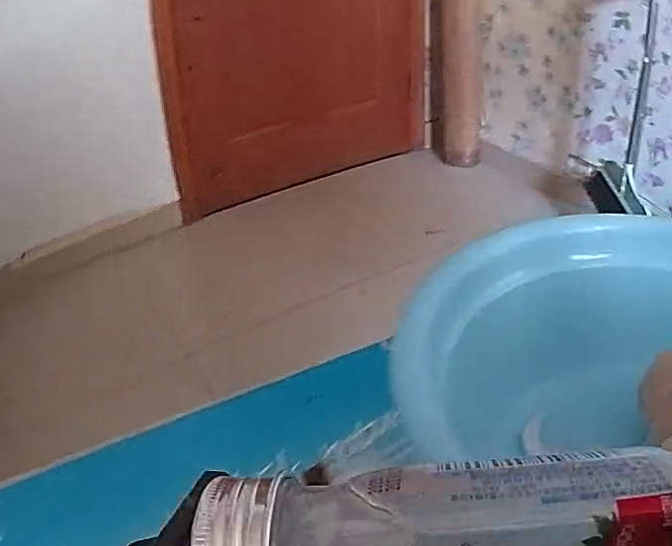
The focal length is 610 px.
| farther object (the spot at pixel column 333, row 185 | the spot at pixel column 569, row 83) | spot at pixel column 333, row 185 |
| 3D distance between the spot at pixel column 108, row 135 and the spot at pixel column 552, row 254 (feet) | 5 |
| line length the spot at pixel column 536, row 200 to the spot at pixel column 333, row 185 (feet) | 2 |
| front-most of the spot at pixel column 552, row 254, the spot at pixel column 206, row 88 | spot at pixel column 552, row 254 |
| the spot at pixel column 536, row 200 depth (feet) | 6 |
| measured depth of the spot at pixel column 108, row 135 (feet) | 5 |
